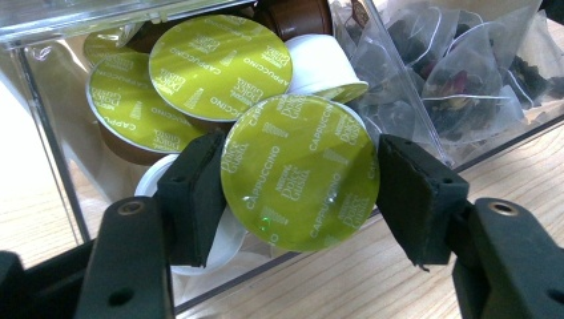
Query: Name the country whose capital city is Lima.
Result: Peru
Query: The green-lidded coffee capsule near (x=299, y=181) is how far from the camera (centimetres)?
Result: ~8.6 centimetres
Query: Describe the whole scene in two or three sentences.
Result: A black gripper holds a capsule with a green printed foil lid above a clear container on a light wood-grain surface. More capsules, some white and some brown, lie in one compartment. To the right are see-through mesh sachets with dark contents, which look like tea bags.
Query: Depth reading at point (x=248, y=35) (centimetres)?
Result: ~11.5 centimetres
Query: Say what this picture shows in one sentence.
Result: A black two-fingered gripper is holding a green-lidded cappuccino capsule over a clear container of capsules and mesh sachets.
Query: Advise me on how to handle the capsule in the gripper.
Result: Grip its sides gently; don't puncture the foil.
